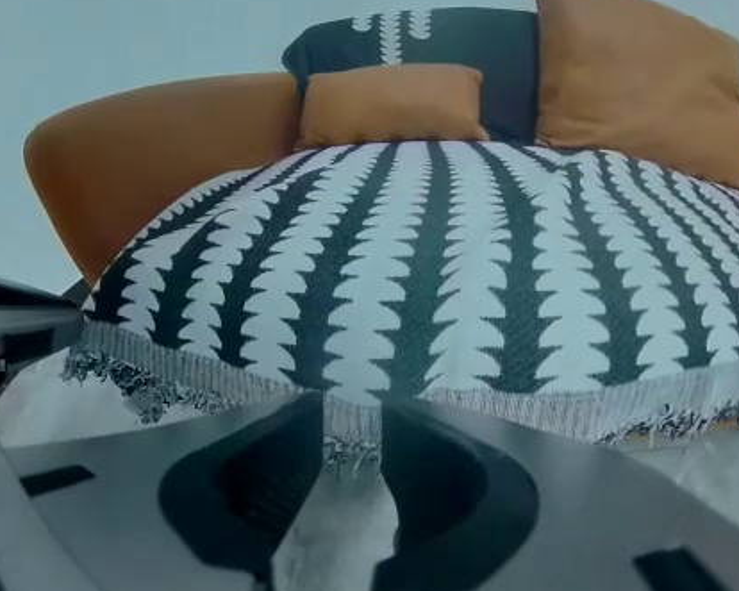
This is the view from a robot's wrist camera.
(1) how far is the spot at (409,77) from the spot at (363,95) in real life
(Unit: m) A rough figure will do.
Solution: 0.09
(2) how far is the spot at (434,116) from the spot at (186,41) in real life
(Unit: m) A rough figure will do.
Solution: 0.78
(3) how far is the spot at (282,90) from the spot at (366,38) in real life
(Unit: m) A rough figure will do.
Solution: 0.21
(4) distance camera the spot at (493,54)
(Unit: m) A rough figure will do.
Solution: 0.36
(5) Estimate how far from the lens the spot at (363,95) is. (Unit: m) A rough figure will do.
Solution: 0.38
